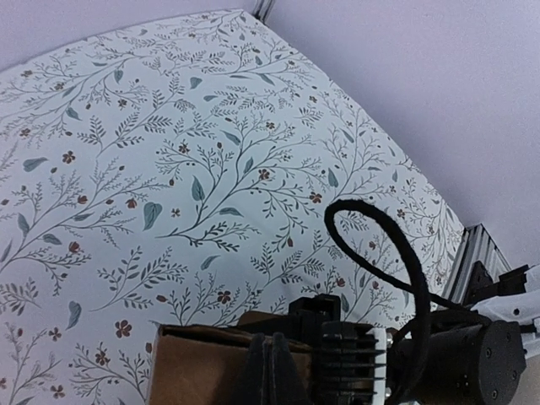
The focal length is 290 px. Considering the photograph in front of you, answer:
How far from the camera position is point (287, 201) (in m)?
0.360

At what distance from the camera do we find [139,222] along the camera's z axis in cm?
27.9

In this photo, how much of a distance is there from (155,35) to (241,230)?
38.7cm

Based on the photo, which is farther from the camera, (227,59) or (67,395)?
(227,59)

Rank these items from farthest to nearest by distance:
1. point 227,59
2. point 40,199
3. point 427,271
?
point 227,59 > point 427,271 > point 40,199

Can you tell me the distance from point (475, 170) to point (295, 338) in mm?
548

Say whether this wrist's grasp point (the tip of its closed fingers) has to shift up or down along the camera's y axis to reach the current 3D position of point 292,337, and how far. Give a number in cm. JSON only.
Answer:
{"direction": "down", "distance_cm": 2.9}

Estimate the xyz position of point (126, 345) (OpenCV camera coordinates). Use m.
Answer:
(-0.128, 0.134, 0.217)

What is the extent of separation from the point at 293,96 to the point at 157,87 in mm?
225

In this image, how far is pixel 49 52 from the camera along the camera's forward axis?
332 millimetres

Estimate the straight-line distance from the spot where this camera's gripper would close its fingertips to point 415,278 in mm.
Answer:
65

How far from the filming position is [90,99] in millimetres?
323

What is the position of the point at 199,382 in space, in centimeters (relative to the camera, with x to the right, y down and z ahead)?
(-2.3, 6.2, 8.2)

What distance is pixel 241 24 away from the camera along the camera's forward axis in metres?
0.542

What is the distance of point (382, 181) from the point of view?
451mm

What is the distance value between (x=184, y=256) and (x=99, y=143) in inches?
6.78

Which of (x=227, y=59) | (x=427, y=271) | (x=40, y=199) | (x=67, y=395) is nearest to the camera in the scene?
(x=67, y=395)

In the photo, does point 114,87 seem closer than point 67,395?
No

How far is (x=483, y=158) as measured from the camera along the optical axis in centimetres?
46.4

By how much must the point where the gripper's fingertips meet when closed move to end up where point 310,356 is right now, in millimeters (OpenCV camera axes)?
(16, 7, 4)

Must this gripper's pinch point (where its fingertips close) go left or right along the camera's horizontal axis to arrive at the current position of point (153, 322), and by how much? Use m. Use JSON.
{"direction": "left", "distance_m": 0.107}

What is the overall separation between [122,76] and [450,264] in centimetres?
61.1

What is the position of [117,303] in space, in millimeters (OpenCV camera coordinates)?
(-140, 98, 232)

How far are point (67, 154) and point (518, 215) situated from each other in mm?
797

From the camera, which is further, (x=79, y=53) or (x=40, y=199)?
(x=79, y=53)

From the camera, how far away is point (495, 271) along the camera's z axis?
1.572 ft

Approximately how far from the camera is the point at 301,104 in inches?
18.50
